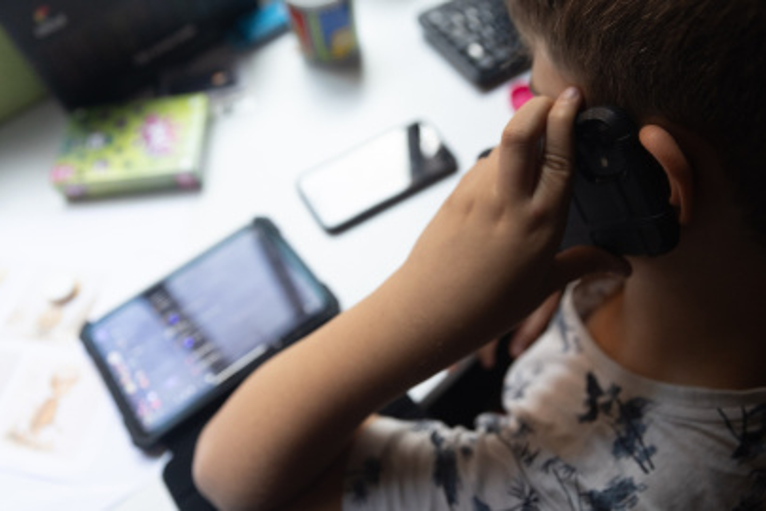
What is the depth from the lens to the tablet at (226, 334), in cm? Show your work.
Opposite edges: (111, 394), (301, 257)
Physical size across the view ~ 22.9 cm
Size in the image = sqrt((301 - 111)**2 + (394 - 257)**2) = 234 px
Focal length ~ 640 px
Depth = focal length * physical size / size in the image = 640 * 22.9 / 234 = 62.6 cm
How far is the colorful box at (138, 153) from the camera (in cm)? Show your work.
Opposite edges: (56, 156), (205, 141)
Physical size across the view ~ 18.0 cm
Size in the image = sqrt((205 - 56)**2 + (156 - 141)**2) = 150 px
Depth = focal length * physical size / size in the image = 640 * 18.0 / 150 = 76.8 cm
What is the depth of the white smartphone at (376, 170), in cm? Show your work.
Opposite edges: (307, 209), (443, 141)
Physical size across the view ~ 17.4 cm
Size in the image = sqrt((443 - 307)**2 + (209 - 141)**2) = 152 px
Depth = focal length * physical size / size in the image = 640 * 17.4 / 152 = 73.3 cm
